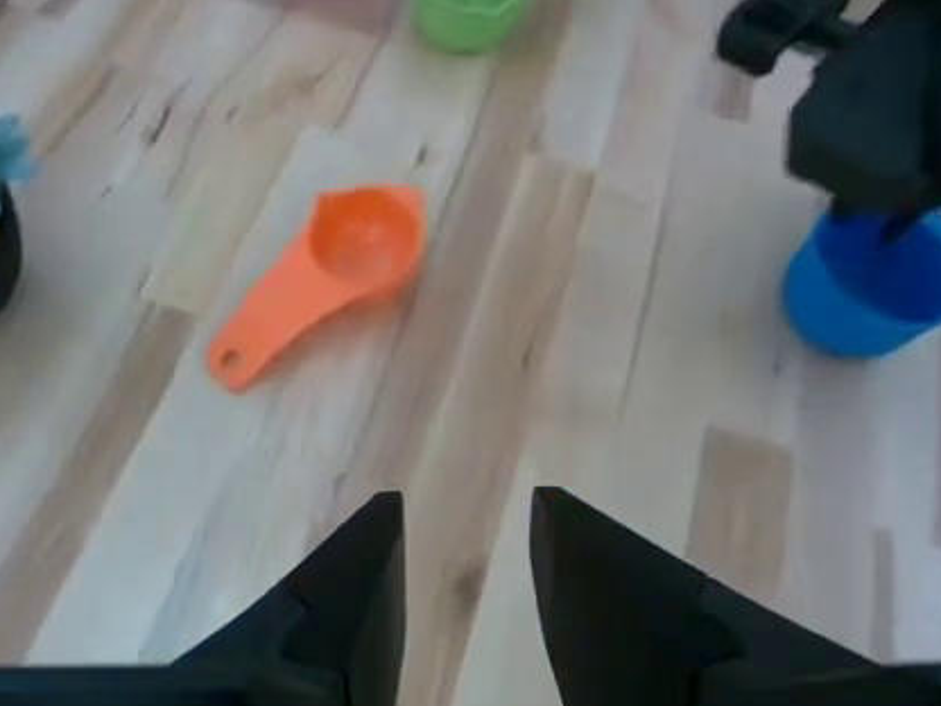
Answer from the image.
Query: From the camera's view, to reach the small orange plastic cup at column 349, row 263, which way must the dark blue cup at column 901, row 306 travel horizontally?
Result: left
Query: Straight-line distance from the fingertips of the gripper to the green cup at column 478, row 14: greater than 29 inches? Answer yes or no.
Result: no
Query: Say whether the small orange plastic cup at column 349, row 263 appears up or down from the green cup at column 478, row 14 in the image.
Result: down
